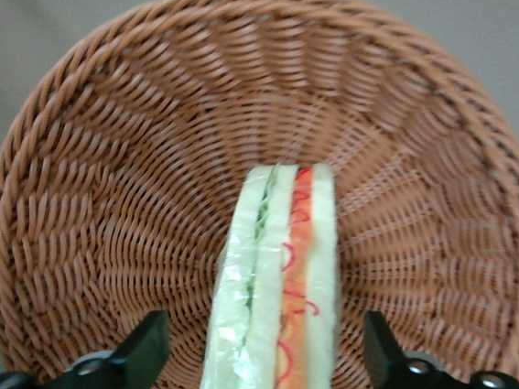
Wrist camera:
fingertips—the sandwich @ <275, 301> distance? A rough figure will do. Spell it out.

twenty-four millimetres

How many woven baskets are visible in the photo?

There is one woven basket visible.

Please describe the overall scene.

A round, brown wicker basket fills most of the view and rests against a plain grey background. Inside it is a sandwich in clear wrapping, with pale bread and green, orange and red showing between the slices. Two dark gripper fingers extend into the view from the bottom edge.

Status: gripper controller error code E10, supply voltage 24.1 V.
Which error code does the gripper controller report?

The gripper controller reports error code E10.

